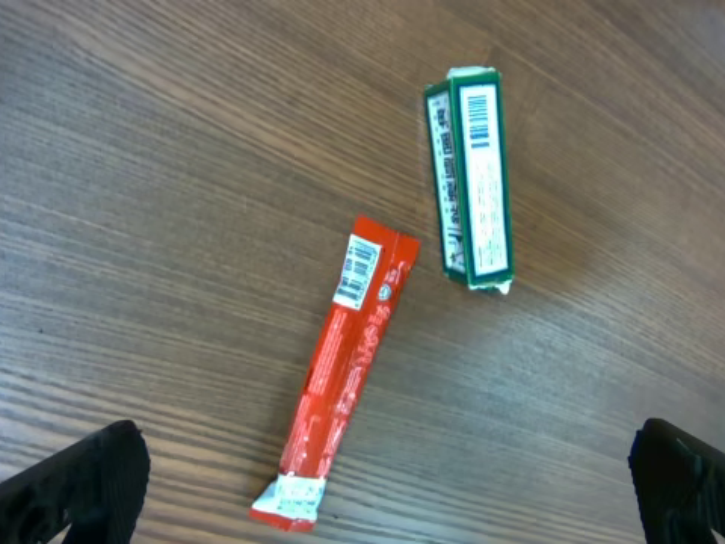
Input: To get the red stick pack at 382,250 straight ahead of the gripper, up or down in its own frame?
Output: The gripper should go down.
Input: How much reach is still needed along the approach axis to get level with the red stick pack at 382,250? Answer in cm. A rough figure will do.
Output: About 15cm along the axis.
